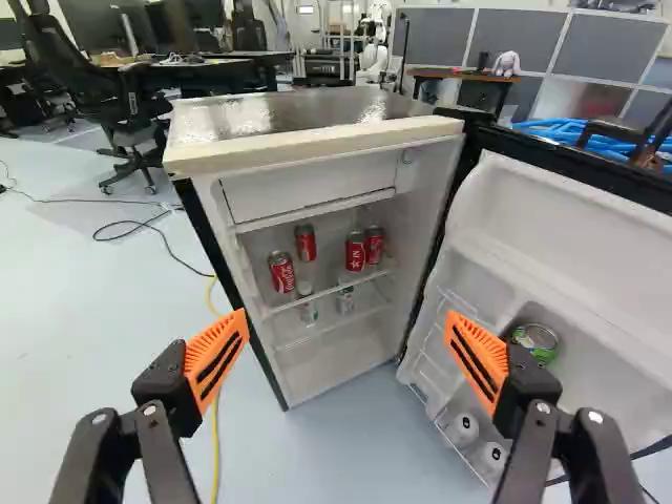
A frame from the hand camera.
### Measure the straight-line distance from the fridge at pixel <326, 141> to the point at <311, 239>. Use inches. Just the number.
15.5

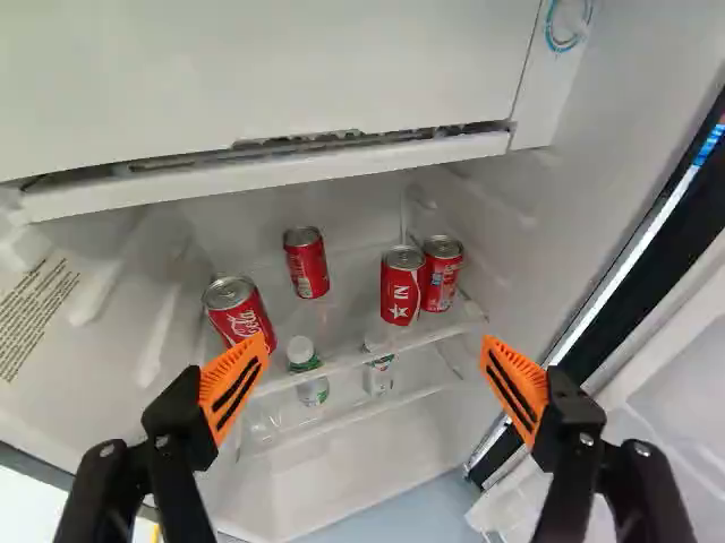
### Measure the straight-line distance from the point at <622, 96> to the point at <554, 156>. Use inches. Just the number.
2.4

